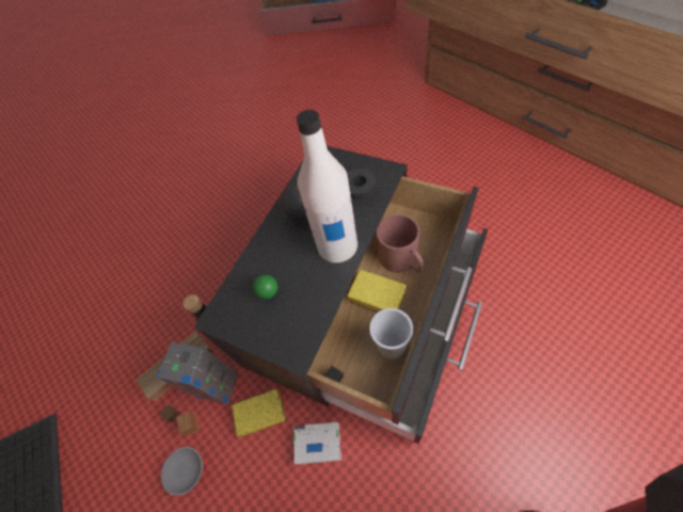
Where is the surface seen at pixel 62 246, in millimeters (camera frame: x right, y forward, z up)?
(-840, 1168, 27)

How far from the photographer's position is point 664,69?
71.8 centimetres

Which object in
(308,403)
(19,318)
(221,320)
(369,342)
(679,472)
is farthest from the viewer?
(19,318)

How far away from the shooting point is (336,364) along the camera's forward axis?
2.464ft

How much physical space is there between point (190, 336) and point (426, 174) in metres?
0.783

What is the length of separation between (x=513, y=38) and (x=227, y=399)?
1042 millimetres

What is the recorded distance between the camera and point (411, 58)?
1.453 meters

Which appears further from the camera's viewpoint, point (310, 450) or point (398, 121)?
point (398, 121)

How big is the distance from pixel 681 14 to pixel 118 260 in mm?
1541

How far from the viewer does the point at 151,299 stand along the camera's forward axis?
103.5cm

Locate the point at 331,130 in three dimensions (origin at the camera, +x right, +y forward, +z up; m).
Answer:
(-0.034, 1.297, 0.419)

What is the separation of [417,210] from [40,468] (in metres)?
1.001

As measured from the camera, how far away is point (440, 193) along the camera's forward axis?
2.755ft

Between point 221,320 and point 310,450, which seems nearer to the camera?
point 221,320

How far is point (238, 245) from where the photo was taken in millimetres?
1093

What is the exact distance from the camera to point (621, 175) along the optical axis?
3.415ft

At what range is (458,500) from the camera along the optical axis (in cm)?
72.5

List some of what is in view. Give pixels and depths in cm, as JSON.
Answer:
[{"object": "block", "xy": [188, 424], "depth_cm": 81.8}, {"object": "box", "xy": [317, 443], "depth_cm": 77.8}, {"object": "sponge", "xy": [258, 413], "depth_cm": 82.4}, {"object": "ball", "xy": [292, 202], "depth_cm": 74.1}]
